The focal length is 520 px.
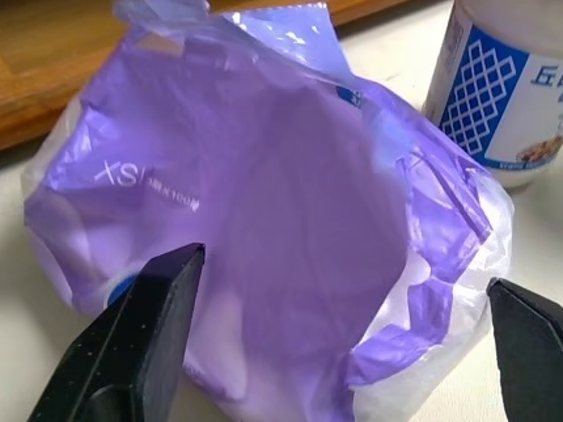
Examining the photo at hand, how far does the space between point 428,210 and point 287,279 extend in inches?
1.43

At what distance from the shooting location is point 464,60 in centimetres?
17.6

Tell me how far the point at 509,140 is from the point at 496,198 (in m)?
0.072

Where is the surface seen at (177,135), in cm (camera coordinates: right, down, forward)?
(-2.7, -2.0, 13.8)

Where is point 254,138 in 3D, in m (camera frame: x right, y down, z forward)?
(-0.006, -0.018, 0.130)

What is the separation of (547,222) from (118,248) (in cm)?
15.5

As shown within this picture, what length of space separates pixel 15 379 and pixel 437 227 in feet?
0.406

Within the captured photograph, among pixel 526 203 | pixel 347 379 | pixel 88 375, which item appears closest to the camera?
pixel 88 375

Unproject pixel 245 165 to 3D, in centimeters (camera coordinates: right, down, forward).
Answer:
(-0.9, -1.1, 13.1)

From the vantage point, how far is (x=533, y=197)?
200mm

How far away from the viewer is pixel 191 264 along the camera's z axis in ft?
0.340

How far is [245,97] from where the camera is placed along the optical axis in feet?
0.424

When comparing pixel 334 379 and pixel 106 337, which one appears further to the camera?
pixel 334 379

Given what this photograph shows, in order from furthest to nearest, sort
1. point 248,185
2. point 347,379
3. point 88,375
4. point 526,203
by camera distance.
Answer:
1. point 526,203
2. point 248,185
3. point 347,379
4. point 88,375

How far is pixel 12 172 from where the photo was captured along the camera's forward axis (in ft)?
0.661

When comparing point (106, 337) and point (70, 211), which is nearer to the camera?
point (106, 337)

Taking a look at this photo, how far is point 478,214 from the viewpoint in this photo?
0.114 m

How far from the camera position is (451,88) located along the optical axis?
0.188 meters

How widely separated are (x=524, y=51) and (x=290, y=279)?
0.347 feet

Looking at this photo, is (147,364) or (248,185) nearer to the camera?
(147,364)

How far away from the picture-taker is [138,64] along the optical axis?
138 mm

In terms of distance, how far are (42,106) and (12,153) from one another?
24 mm

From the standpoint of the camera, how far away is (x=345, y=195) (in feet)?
0.382
